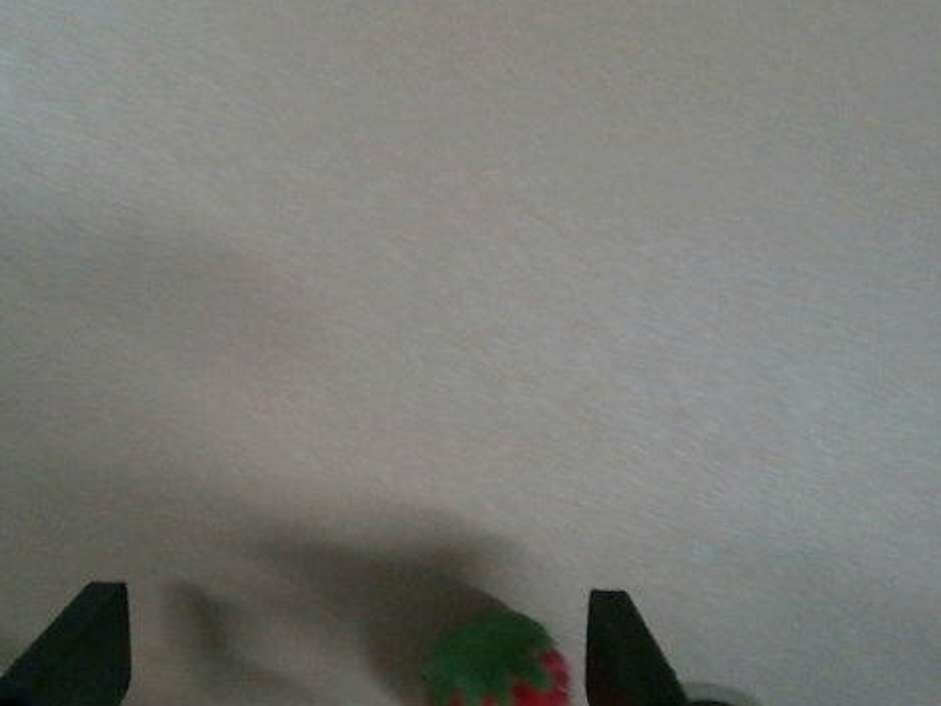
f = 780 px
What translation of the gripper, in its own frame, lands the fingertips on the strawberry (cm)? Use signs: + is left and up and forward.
(-2.8, -0.1, -1.4)

